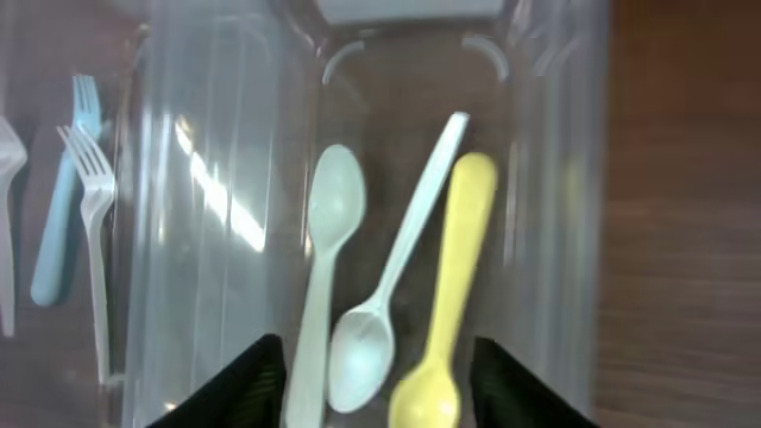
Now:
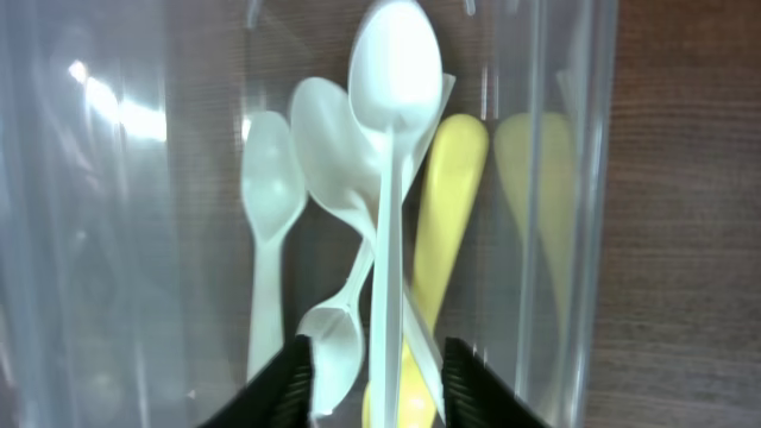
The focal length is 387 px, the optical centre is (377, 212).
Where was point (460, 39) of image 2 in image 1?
[492, 99]
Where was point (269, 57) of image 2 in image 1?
[337, 108]
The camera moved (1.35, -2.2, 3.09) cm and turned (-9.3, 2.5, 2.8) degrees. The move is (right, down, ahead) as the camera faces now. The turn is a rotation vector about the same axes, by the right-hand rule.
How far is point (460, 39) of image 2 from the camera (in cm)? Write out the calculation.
Match in image 1: (492, 99)
Lens distortion: small
Corrected for the turn = (492, 99) rotated by (9.3, -2.5, -2.8) degrees = (473, 23)
Parallax in y = 23 - 39 = -16 px
Pixels from centre = 23 - 212 = -189 px
Depth = (focal length * move down - pixels from centre * move ahead) / parallax = (387 * (-2.2) - (-189) * 3.09) / (-16) = (-851.4 - (-584.01)) / (-16) = -267.39 / (-16) = 16.7 cm
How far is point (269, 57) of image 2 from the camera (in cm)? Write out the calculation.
Match in image 1: (337, 108)
Lens distortion: small
Corrected for the turn = (337, 108) rotated by (9.3, -2.5, -2.8) degrees = (310, 39)
Parallax in x = 310 - 269 = 41 px
Pixels from centre = 310 - 377 = -67 px
Depth = (focal length * move right - pixels from centre * move ahead) / parallax = (387 * 1.35 - (-67) * 3.09) / 41 = (522.45 - (-207.03)) / 41 = 729.48 / 41 = 17.8 cm
